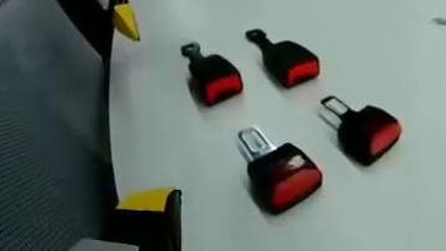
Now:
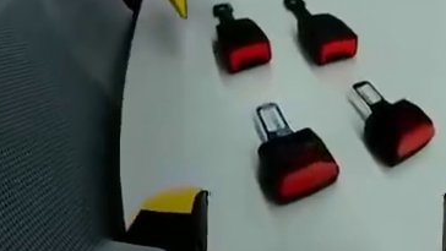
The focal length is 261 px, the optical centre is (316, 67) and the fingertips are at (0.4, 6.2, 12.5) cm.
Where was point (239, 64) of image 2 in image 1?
[215, 96]
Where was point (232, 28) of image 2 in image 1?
[203, 65]
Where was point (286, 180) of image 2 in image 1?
[276, 191]
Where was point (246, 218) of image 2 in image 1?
[245, 230]
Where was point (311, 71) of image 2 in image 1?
[281, 94]
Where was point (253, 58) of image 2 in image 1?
[226, 89]
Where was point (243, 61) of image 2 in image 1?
[218, 94]
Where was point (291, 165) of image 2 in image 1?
[279, 177]
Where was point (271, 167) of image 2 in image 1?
[261, 181]
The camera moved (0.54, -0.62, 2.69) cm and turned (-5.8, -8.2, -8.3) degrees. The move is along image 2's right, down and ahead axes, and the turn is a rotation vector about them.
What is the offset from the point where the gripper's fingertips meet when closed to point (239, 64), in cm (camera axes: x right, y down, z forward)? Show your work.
Same point in image 1: (215, 96)
Lens distortion: too large to triangulate
Depth by eye ≈ 26.7 cm
Right of the camera ≈ -8.2 cm
Down from the camera ≈ -0.4 cm
From the fingertips = (right, down, depth) - fingertips = (-8.2, -0.4, 26.7) - (0.4, 6.2, 12.5) = (-8.6, -6.6, 14.2) cm
Would closing now pinch that exact spot? no
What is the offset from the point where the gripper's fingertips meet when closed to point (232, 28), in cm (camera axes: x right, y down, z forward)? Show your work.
Same point in image 1: (203, 65)
Lens distortion: too large to triangulate
Depth by eye ≈ 28.2 cm
Right of the camera ≈ -9.6 cm
Down from the camera ≈ -4.4 cm
From the fingertips = (right, down, depth) - fingertips = (-9.6, -4.4, 28.2) - (0.4, 6.2, 12.5) = (-10.0, -10.6, 15.7) cm
Would closing now pinch that exact spot? no
